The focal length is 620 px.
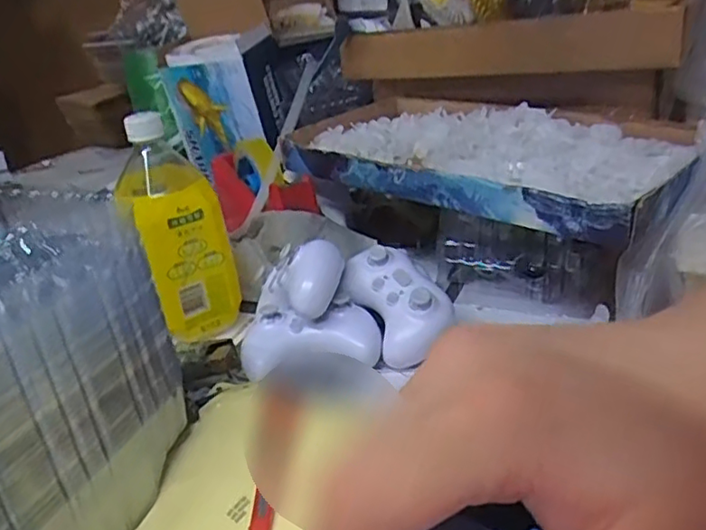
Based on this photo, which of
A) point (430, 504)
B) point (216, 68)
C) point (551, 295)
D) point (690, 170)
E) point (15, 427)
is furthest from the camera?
point (216, 68)

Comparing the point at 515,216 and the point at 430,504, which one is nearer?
the point at 430,504

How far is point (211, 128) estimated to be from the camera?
91.4 cm

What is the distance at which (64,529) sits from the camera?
1.054 ft

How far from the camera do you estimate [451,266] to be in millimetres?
592

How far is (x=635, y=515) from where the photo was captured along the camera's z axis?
0.12 metres

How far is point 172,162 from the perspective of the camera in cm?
56.3

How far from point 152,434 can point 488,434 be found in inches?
12.44

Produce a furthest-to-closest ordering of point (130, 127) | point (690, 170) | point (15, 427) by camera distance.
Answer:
point (130, 127) > point (690, 170) > point (15, 427)

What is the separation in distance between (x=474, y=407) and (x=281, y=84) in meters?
0.83

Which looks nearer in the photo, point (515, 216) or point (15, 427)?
point (15, 427)

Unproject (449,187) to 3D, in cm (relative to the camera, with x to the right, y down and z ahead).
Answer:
(7.8, -6.2, 49.7)

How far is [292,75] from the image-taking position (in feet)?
2.89

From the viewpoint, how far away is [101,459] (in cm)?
34.2

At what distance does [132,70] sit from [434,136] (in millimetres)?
664

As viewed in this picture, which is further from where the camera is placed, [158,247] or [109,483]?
[158,247]

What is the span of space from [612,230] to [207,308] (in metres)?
0.34

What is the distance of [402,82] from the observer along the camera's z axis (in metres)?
0.75

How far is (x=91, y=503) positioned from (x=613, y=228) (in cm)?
36.3

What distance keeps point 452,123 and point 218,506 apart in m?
0.45

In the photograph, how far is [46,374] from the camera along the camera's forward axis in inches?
11.90

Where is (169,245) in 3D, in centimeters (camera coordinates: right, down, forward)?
(-15.4, -1.6, 51.7)

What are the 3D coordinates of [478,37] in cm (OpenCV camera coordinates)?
(12.9, -23.3, 63.3)
